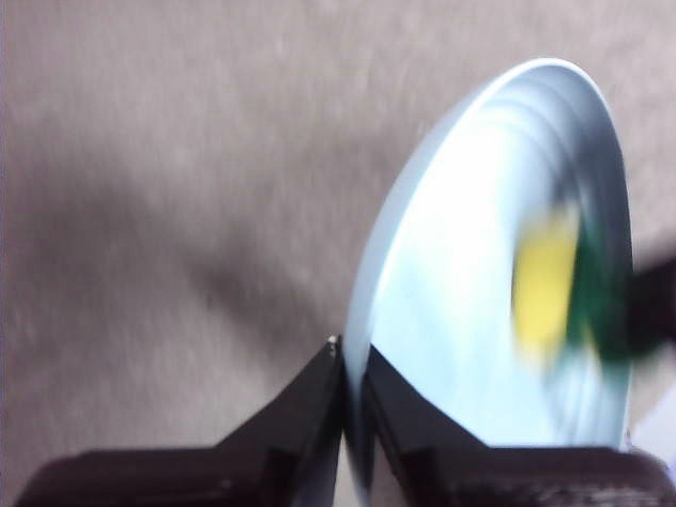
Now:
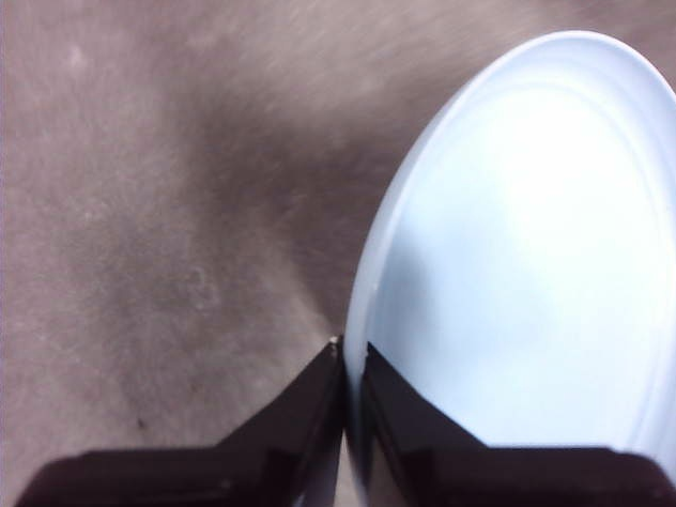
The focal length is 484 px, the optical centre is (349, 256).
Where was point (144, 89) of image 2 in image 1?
out of view
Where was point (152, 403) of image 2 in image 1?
out of view
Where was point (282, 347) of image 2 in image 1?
[88, 370]
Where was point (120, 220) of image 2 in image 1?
out of view
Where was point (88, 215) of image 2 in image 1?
out of view
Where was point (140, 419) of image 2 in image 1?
out of view
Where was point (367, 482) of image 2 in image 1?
on the gripper
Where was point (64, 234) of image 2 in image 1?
out of view
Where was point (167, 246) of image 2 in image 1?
out of view
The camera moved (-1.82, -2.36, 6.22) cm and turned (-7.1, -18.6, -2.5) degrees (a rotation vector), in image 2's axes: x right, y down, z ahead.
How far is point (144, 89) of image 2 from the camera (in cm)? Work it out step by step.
Match in image 1: out of view, so can't triangulate
Depth ≈ 27.6 cm
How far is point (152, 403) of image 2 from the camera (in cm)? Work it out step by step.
Match in image 1: out of view, so can't triangulate
Depth ≈ 24.2 cm
